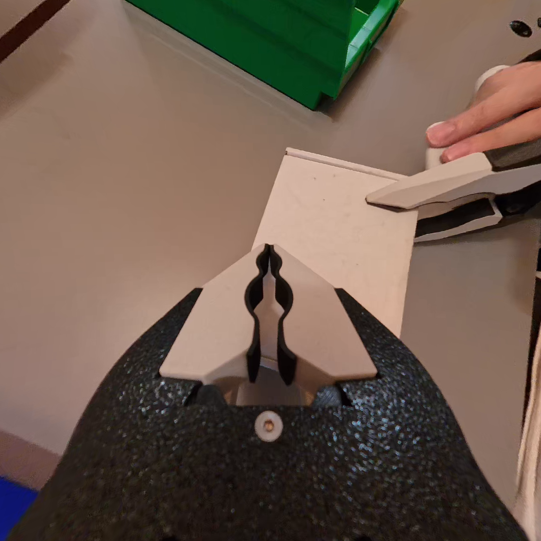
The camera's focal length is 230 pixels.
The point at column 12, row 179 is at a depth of 0.20 m.
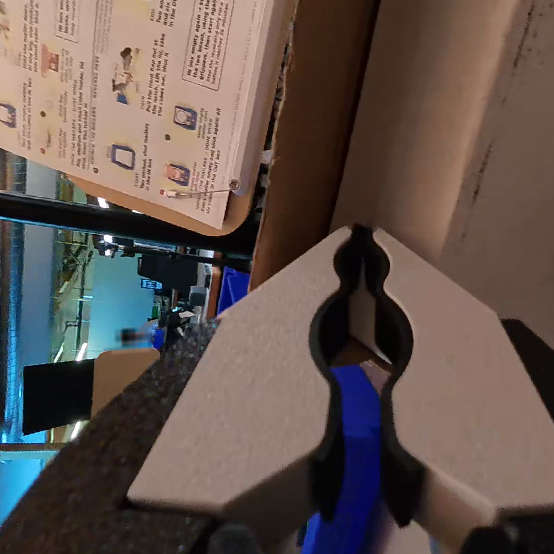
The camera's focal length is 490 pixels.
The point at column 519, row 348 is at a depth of 0.08 m.
